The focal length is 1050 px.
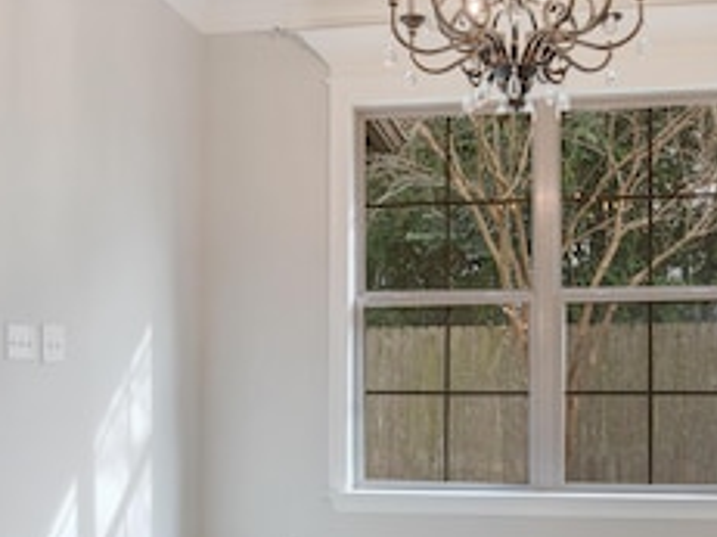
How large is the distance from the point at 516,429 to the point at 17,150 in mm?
2452

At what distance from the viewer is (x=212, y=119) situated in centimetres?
497

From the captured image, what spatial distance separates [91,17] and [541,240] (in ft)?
6.86

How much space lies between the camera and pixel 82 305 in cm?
372

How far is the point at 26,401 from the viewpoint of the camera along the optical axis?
10.9 feet

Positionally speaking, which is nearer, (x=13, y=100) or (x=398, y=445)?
(x=13, y=100)

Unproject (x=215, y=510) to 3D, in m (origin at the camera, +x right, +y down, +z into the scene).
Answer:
(-0.66, 1.12, 4.75)

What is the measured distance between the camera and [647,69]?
461 cm

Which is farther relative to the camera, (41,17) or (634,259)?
(634,259)

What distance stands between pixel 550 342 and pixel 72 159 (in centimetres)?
218

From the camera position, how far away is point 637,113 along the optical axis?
4.73 meters

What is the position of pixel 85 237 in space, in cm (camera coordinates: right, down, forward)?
(-97, -10, 378)

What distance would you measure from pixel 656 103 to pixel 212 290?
7.06 ft

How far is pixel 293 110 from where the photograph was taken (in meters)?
4.90

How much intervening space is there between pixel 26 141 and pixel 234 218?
5.11 feet

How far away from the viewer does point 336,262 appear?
4.75 metres

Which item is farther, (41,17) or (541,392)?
(541,392)

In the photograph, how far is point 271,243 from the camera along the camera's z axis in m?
4.84

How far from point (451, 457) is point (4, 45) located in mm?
2548

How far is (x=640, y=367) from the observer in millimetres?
4578

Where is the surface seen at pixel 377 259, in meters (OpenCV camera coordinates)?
(0.09, -0.03, 4.88)
